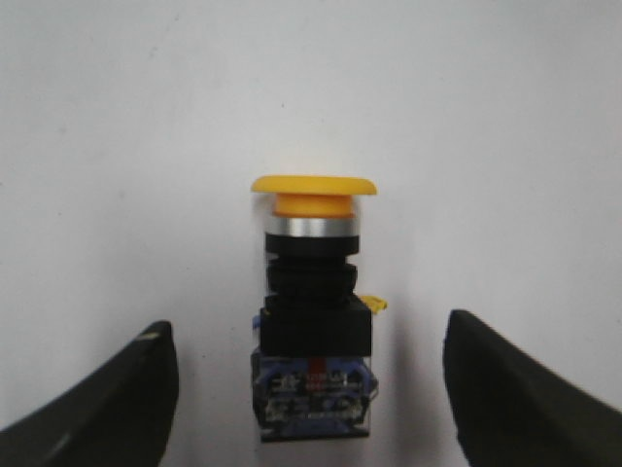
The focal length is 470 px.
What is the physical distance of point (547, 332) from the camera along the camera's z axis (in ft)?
0.555

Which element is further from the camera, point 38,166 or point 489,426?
point 38,166

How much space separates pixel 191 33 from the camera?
0.150 m

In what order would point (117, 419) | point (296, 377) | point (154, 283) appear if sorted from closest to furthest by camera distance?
1. point (117, 419)
2. point (296, 377)
3. point (154, 283)

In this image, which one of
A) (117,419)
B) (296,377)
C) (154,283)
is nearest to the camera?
(117,419)

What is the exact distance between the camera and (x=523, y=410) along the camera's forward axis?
0.080m

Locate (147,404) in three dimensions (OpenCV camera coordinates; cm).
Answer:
(-3.3, 3.6, 9.5)

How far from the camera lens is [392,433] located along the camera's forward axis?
0.536 ft

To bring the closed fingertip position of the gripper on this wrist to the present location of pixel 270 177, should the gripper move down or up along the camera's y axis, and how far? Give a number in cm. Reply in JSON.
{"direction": "up", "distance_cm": 4.5}

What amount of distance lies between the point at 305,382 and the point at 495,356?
0.057 meters

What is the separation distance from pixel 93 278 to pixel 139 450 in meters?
0.072

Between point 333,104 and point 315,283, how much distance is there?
2.46 inches

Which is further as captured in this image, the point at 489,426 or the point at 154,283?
the point at 154,283

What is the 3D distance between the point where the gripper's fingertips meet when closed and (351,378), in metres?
0.022

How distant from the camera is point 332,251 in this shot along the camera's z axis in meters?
0.129

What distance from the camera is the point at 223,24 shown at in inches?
5.94

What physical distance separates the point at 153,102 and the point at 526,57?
0.126 meters

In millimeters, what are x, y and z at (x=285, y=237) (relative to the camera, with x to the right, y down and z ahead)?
(-8, 4, 128)

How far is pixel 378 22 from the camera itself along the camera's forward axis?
157mm

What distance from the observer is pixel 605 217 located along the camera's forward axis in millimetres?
171

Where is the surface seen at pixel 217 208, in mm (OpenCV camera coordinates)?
(-31, -5, 153)

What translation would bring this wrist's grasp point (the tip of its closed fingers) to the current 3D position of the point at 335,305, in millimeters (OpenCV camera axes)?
(5, -9, 16)

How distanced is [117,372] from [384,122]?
0.364 ft

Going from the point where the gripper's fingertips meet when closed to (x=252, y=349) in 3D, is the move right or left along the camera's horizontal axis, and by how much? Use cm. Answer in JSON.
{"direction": "left", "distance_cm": 2.1}

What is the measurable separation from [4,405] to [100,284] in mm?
47

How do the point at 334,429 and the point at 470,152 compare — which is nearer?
the point at 334,429

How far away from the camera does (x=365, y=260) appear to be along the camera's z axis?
6.29 inches
